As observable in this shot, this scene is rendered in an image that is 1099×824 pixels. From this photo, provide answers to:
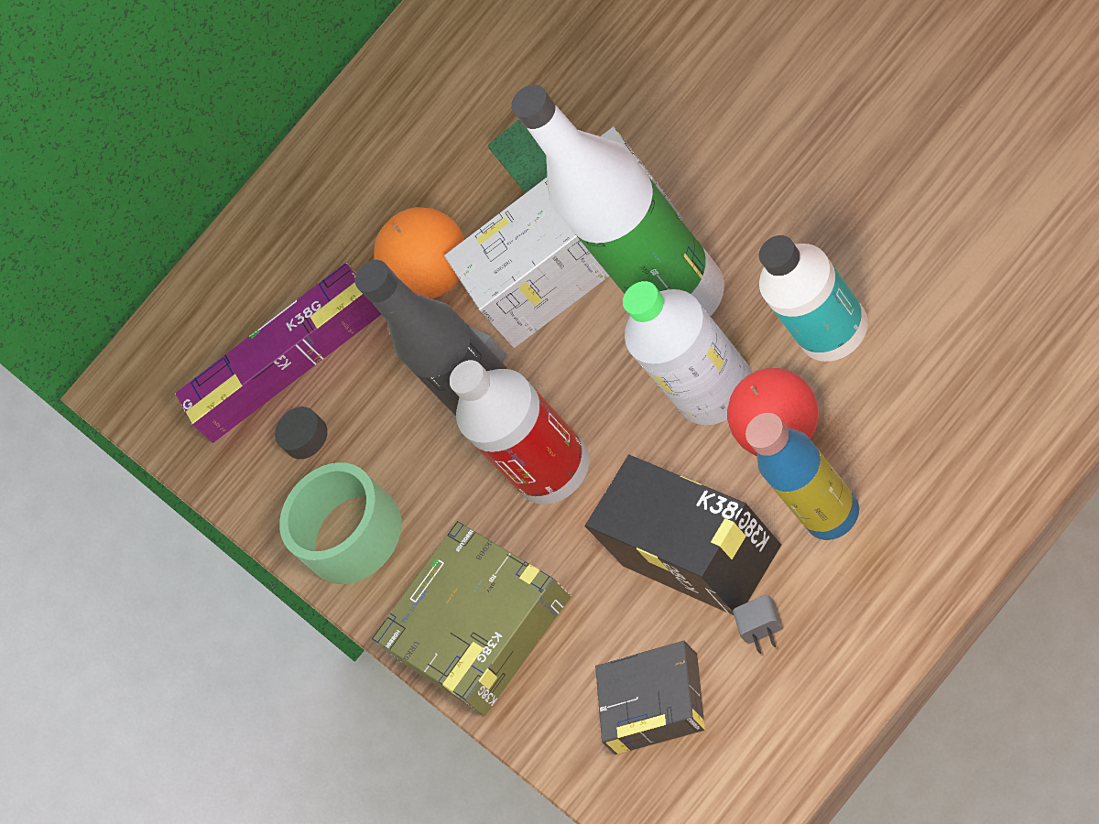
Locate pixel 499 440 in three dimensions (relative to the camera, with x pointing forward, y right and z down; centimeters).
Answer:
(244.4, -4.0, 2.3)

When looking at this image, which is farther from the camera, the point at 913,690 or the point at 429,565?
the point at 429,565

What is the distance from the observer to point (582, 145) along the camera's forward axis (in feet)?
7.828

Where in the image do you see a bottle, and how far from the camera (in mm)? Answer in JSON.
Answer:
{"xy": [518, 432], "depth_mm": 2445}

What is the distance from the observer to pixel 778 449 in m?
2.293

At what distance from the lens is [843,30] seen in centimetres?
263.7

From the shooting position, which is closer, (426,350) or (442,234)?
(426,350)

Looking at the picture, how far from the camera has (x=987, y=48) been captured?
2558mm

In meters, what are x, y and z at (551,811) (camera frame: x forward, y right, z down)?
(3.133, 0.002, 0.413)

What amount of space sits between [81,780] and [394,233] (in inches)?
41.03

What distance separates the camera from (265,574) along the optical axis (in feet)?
10.426

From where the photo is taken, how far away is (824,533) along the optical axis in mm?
2384

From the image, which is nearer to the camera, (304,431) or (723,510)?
(723,510)

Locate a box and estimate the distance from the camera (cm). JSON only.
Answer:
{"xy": [277, 354], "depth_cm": 269.6}

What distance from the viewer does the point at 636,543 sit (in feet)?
7.804

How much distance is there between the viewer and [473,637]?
2.457m

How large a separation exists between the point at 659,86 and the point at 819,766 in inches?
27.38

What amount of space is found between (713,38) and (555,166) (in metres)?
0.365

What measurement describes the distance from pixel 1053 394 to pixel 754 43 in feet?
1.598
